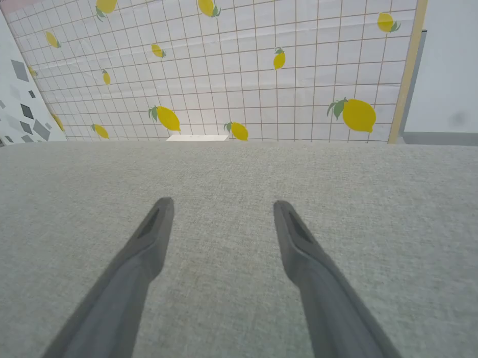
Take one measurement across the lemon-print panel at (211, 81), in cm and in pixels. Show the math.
Physical size ≈ 33.2 cm
Edges: (211, 17), (211, 134)
Size in the image = 134 − 17 = 117 px
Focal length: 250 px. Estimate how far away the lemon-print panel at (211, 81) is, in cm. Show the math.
Distance = focal length × physical size ÷ size in the image = 250 × 33.2 ÷ 117 = 70.9 cm
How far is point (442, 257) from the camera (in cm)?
11.8
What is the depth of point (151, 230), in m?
0.092
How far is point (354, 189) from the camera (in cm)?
17.2
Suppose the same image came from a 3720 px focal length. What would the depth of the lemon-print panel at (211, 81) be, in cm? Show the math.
Distance = focal length × physical size ÷ size in the image = 3720 × 33.2 ÷ 117 = 1055.6 cm
